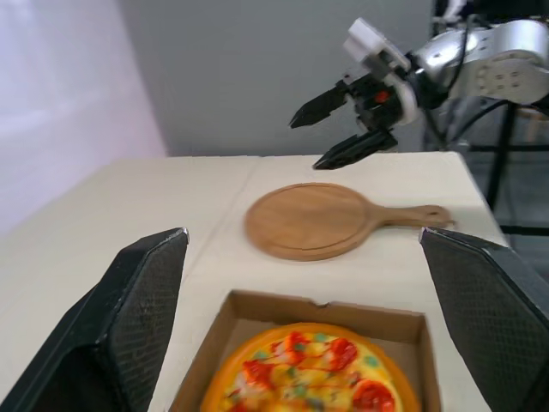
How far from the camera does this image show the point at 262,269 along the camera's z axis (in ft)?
1.49

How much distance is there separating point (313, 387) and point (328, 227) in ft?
0.87

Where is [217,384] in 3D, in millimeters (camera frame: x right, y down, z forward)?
(-50, 152, 286)

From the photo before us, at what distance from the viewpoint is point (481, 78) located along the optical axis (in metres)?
0.32

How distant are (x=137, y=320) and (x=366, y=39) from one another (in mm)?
327

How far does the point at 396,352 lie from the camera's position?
12.72 inches

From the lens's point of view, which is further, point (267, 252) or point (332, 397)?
point (267, 252)

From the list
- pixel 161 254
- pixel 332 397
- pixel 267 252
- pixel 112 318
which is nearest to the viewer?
pixel 112 318

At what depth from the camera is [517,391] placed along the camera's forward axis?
0.06 meters

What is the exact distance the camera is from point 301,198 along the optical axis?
595 millimetres

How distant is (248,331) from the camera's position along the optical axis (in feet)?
1.18

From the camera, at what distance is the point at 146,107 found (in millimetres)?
927

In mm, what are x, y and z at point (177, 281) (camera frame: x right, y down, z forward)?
(-27, 20, 92)

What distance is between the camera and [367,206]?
1.745ft

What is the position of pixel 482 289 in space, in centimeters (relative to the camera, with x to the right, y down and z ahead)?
(4.4, 1.8, 7.2)

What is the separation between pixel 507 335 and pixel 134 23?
3.196 ft

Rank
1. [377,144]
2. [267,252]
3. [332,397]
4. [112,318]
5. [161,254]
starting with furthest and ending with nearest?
[267,252] > [377,144] > [332,397] > [161,254] > [112,318]

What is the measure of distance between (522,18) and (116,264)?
421 mm

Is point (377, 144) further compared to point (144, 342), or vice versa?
point (377, 144)

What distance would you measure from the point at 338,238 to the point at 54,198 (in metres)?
0.64

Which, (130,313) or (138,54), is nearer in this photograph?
(130,313)

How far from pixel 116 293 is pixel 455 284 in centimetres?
7.8

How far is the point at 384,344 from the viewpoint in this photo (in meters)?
0.33
